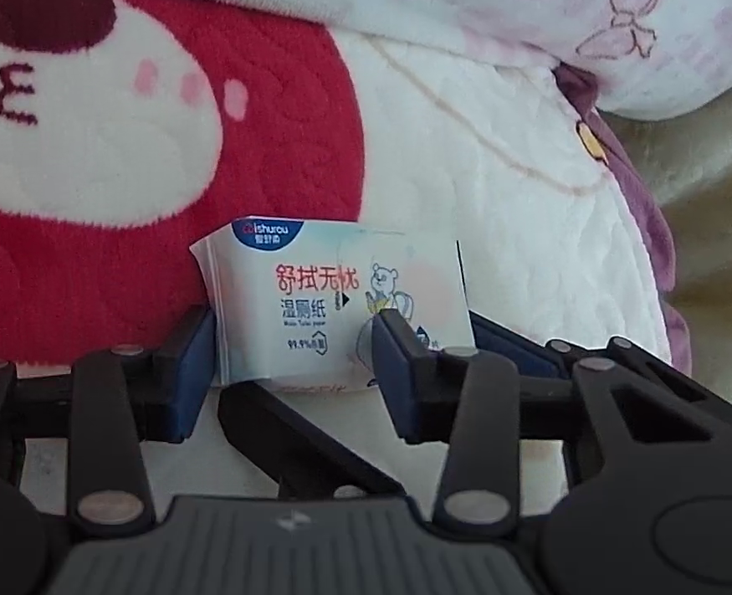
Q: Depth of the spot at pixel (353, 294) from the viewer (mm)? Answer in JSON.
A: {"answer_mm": 161}
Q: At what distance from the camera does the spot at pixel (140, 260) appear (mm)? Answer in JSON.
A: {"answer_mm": 148}
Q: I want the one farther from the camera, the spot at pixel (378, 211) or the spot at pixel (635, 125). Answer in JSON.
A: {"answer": "spot at pixel (635, 125)"}
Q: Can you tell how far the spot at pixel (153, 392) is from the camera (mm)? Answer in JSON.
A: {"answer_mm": 102}
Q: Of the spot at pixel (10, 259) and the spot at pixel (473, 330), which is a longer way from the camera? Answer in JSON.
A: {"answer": "spot at pixel (473, 330)"}
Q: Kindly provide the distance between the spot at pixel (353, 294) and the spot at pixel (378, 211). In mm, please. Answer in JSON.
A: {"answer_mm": 49}
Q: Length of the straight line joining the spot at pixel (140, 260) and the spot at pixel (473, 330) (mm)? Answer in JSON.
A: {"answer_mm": 99}
